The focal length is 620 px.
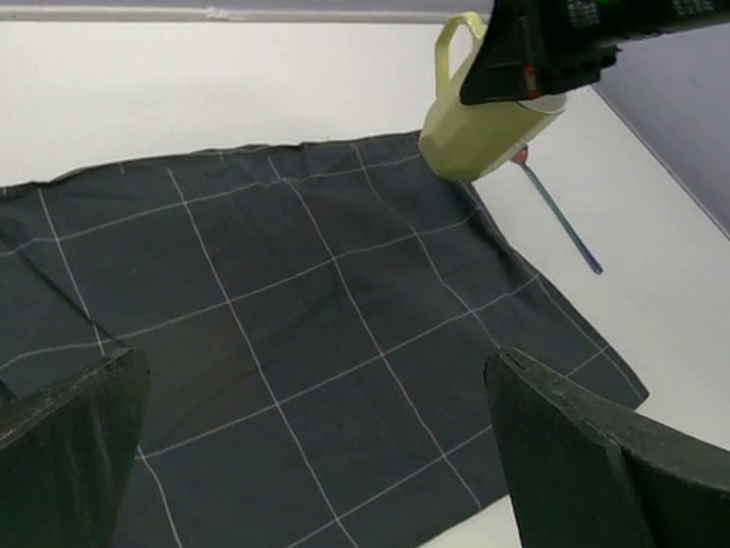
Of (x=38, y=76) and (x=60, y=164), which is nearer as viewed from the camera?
(x=60, y=164)

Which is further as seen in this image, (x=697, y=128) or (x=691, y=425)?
(x=697, y=128)

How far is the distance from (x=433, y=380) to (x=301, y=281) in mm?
130

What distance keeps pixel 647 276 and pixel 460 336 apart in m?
0.268

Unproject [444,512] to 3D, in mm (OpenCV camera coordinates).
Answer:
(55, 165, 423)

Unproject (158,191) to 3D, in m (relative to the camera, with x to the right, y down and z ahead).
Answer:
(-0.163, -0.065, 0.478)

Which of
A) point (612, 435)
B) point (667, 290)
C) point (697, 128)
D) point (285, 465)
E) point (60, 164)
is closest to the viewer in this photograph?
point (612, 435)

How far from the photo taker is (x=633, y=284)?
641 mm

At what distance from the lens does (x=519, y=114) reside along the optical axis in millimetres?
438

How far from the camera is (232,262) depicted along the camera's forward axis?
0.474 m

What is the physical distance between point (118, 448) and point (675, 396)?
556 mm

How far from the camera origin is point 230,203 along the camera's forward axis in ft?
1.632

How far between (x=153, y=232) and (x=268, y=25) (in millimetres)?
349

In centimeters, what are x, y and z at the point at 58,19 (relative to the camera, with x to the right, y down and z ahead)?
(-30.4, -25.2, 60.0)

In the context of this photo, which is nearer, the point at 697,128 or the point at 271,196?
the point at 271,196

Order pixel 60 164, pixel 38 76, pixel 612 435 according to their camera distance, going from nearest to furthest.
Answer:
pixel 612 435 → pixel 60 164 → pixel 38 76

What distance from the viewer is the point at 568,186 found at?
0.707 m

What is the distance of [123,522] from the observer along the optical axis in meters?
0.348

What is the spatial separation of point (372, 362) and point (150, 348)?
164 mm

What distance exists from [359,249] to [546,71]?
21.1 centimetres

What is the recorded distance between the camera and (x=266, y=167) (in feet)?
1.763

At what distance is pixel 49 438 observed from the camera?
0.322ft

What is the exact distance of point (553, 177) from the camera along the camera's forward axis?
2.320 ft
